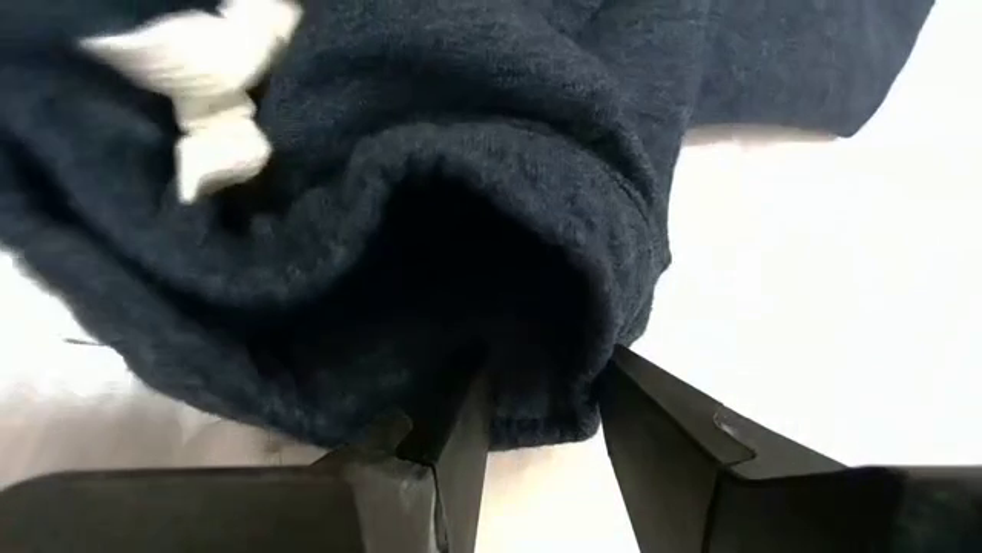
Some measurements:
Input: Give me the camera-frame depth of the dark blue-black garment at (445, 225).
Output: 0.097 m.
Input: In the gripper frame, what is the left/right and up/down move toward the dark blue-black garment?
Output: Left 0.020 m, up 0.033 m.
